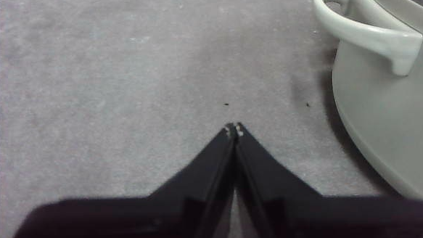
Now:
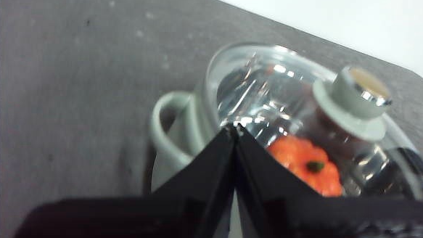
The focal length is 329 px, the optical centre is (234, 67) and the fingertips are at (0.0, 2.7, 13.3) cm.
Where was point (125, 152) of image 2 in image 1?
[297, 89]
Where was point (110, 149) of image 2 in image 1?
[281, 88]
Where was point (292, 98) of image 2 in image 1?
out of view
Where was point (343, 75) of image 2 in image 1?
out of view
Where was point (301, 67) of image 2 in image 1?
out of view
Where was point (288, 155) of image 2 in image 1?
out of view
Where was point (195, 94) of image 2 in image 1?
out of view
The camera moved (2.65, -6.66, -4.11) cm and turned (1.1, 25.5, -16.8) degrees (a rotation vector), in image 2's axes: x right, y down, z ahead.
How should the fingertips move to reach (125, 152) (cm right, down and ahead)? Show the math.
Same point in image 1: (297, 89)
Lens distortion: small
Corrected for the turn = (297, 89) rotated by (-1.1, -25.5, 16.8) degrees = (140, 92)
Disparity in y = 92 - 152 = -60 px
Pixels from centre = 92 - 67 = 25 px
Depth = (focal length * move down - pixels from centre * move ahead) / disparity = (329 * (-6.66) - 25 * (-4.11)) / (-60) = (-2191.14 - (-102.75)) / (-60) = -2088.39 / (-60) = 34.8 cm
Right of the camera = (x - centre x) * depth / focal length = (125 - 234) * 34.8 / 329 = -11.5 cm
Down from the camera = (y - centre y) * depth / focal length = (152 - 67) * 34.8 / 329 = 9.0 cm
From the fingertips = (right, down, depth) - fingertips = (-11.5, 9.0, 34.8) - (0.0, 2.7, 13.3) = (-11.5, 6.3, 21.5) cm
Between the fingers? no
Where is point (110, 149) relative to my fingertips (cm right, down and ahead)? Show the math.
Same point in image 1: (281, 88)
Lens distortion: small
Corrected for the turn = (281, 88) rotated by (-1.1, -25.5, 16.8) degrees = (124, 86)
Disparity in y = 86 - 149 = -63 px
Pixels from centre = 86 - 67 = 19 px
Depth = (focal length * move down - pixels from centre * move ahead) / disparity = (329 * (-6.66) - 19 * (-4.11)) / (-63) = (-2191.14 - (-78.09)) / (-63) = -2113.05 / (-63) = 33.5 cm
Right of the camera = (x - centre x) * depth / focal length = (110 - 234) * 33.5 / 329 = -12.6 cm
Down from the camera = (y - centre y) * depth / focal length = (149 - 67) * 33.5 / 329 = 8.3 cm
From the fingertips = (right, down, depth) - fingertips = (-12.6, 8.3, 33.5) - (0.0, 2.7, 13.3) = (-12.6, 5.6, 20.2) cm
Between the fingers? no
